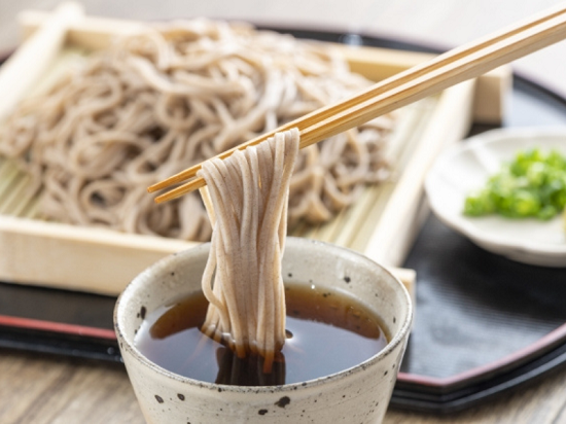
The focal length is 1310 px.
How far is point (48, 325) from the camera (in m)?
0.498
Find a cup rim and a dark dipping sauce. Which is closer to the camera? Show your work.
Cup rim: at (278, 387), depth ≈ 34.1 cm
Dark dipping sauce: at (299, 358), depth ≈ 38.3 cm
Comparison: 34.1 < 38.3
Closer: cup rim
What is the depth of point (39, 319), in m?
0.512
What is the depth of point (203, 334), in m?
0.392
